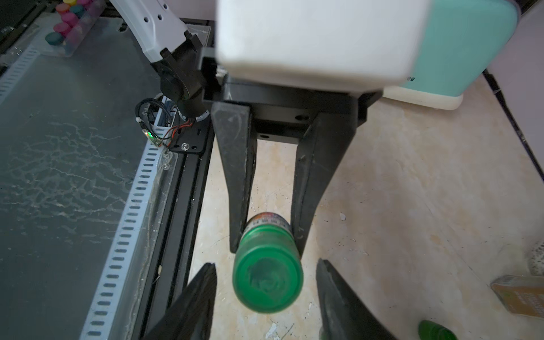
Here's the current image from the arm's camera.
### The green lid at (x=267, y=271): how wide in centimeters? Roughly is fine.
Roughly 3 cm.

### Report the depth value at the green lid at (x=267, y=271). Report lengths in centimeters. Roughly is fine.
The depth is 9 cm.

